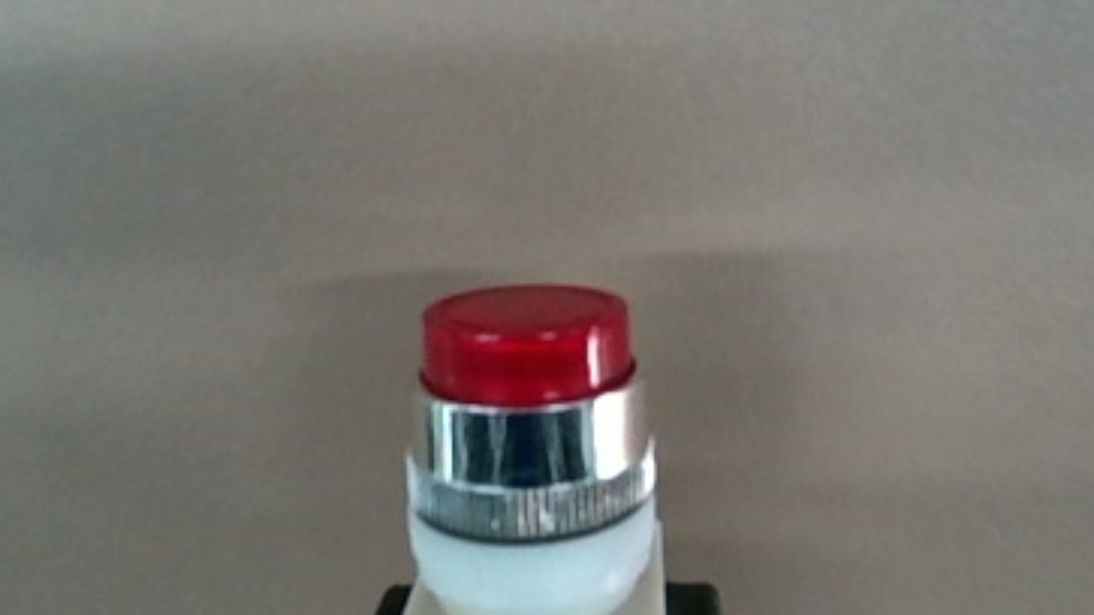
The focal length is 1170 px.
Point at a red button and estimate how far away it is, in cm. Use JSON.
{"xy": [510, 348], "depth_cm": 12.7}
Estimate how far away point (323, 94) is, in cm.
16.2
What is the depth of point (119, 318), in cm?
16.9
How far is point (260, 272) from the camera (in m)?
0.168
